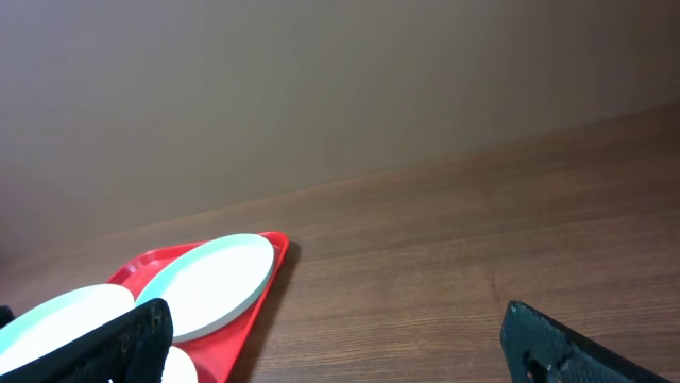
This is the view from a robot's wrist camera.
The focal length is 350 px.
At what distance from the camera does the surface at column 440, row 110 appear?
about 55.8 centimetres
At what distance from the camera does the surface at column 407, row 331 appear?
about 30.3 centimetres
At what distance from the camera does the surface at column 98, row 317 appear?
about 44.2 centimetres
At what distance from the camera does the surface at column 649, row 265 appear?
about 28.8 centimetres
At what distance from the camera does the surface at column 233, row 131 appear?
about 61.2 centimetres
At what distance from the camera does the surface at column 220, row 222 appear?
about 62.5 centimetres
